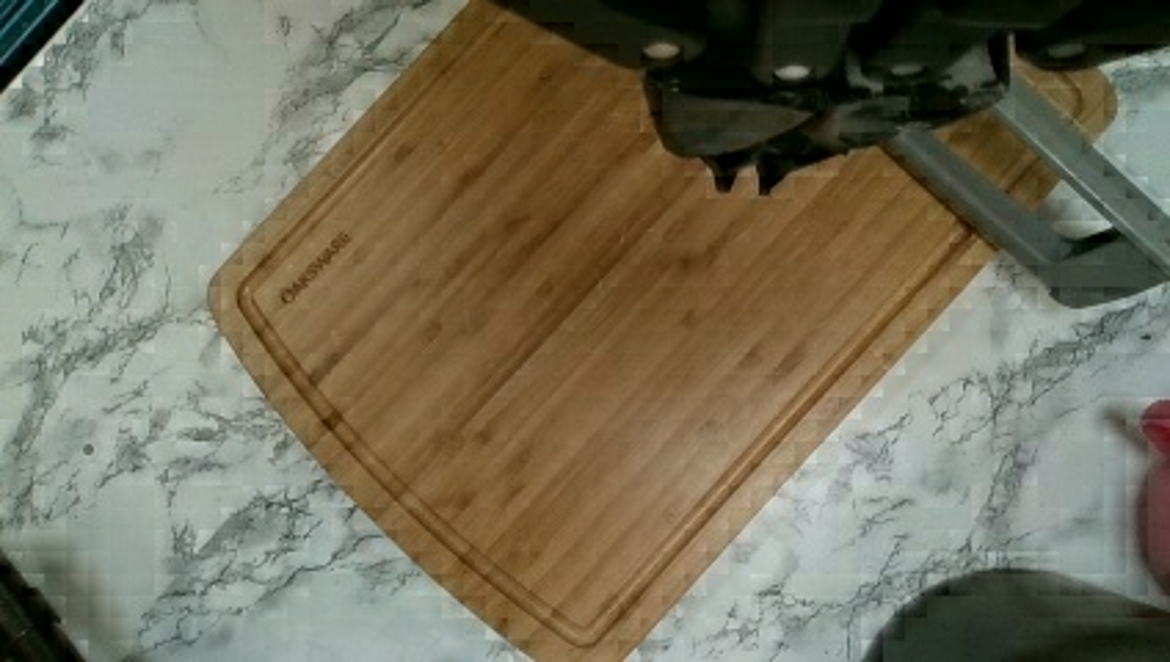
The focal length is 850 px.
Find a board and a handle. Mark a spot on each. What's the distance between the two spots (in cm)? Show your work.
Board: pixel (553, 359), depth ≈ 43.8 cm
Handle: pixel (1030, 177), depth ≈ 41.8 cm
Offset in the image plane ≈ 25.1 cm
Depth offset = 43.8 − 41.8 = 2.0 cm
Total distance = √(offset in the image plane² + depth offset²) = √(25.1² + 2.0²) = 25.2 cm
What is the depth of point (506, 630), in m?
0.43
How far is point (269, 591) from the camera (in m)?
0.46
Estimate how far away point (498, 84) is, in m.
0.46
